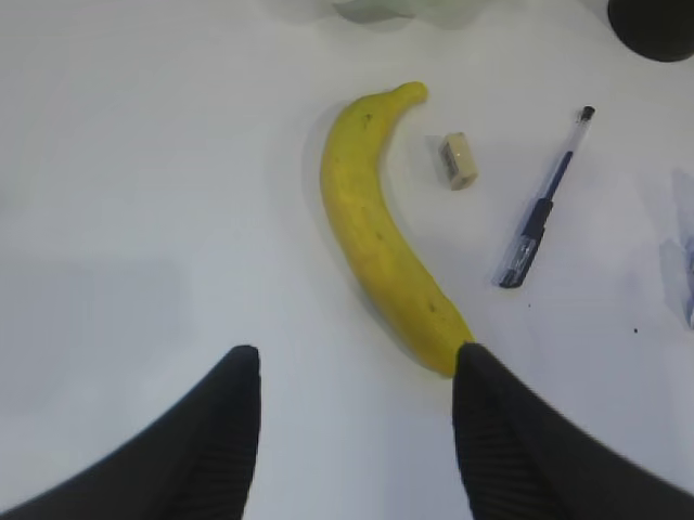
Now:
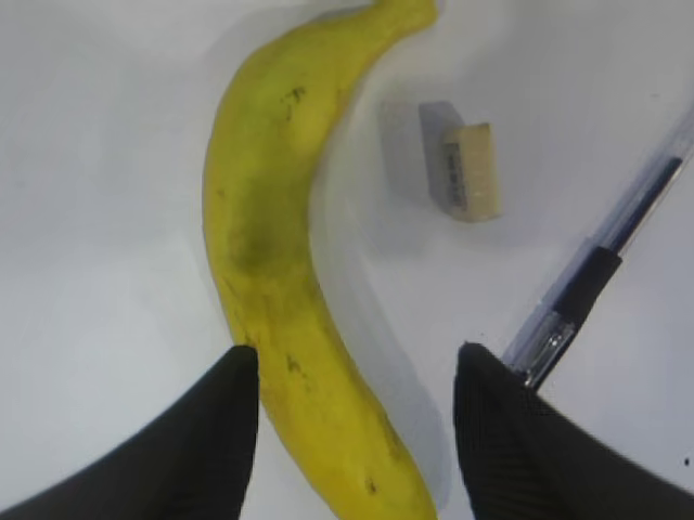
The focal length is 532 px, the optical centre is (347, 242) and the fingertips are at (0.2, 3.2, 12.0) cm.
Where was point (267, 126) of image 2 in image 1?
[356, 130]
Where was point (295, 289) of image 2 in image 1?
[376, 202]
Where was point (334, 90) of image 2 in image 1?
[384, 119]
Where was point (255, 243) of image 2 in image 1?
[354, 181]
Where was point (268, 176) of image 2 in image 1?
[358, 152]
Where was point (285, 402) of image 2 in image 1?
[377, 258]
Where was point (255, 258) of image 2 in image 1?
[355, 188]
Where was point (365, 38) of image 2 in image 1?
[396, 99]
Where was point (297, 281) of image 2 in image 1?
[376, 200]
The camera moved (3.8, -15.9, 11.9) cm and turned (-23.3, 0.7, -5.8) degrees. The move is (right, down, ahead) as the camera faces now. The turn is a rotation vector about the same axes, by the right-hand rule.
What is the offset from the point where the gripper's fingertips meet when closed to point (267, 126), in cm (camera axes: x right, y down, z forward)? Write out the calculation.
In image 1: (356, 130)
Lens distortion: small
With the camera's turn undone = (356, 130) rotated by (23.3, -0.7, 5.8) degrees = (377, -131)
Disparity in y = -131 − 126 = -257 px
Pixels from centre = -131 − 242 = -373 px
Depth = (focal length × move down − pixels from centre × move ahead) ÷ disparity = (532 × (-15.9) − (-373) × 11.9) ÷ (-257) = (-8458.8 − (-4438.7)) ÷ (-257) = -4020.1 ÷ (-257) = 15.6 cm
Right of the camera = (x − centre x) × depth ÷ focal length = (267 − 347) × 15.6 ÷ 532 = -2.3 cm
Down from the camera = (y − centre y) × depth ÷ focal length = (126 − 242) × 15.6 ÷ 532 = -3.4 cm
Offset = (right, down, depth) − fingertips = (-2.3, -3.4, 15.6) − (0.2, 3.2, 12.0) = (-2.5, -6.6, 3.6) cm
Between the fingers? no
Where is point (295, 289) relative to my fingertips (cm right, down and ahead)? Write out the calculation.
In image 1: (376, 202)
Lens distortion: small
With the camera's turn undone = (376, 202) rotated by (23.3, -0.7, 5.8) degrees = (389, -32)
Disparity in y = -32 − 289 = -321 px
Pixels from centre = -32 − 242 = -274 px
Depth = (focal length × move down − pixels from centre × move ahead) ÷ disparity = (532 × (-15.9) − (-274) × 11.9) ÷ (-321) = (-8458.8 − (-3260.6)) ÷ (-321) = -5198.2 ÷ (-321) = 16.2 cm
Right of the camera = (x − centre x) × depth ÷ focal length = (295 − 347) × 16.2 ÷ 532 = -1.6 cm
Down from the camera = (y − centre y) × depth ÷ focal length = (289 − 242) × 16.2 ÷ 532 = 1.4 cm
Offset = (right, down, depth) − fingertips = (-1.6, 1.4, 16.2) − (0.2, 3.2, 12.0) = (-1.8, -1.8, 4.2) cm
Between the fingers? no
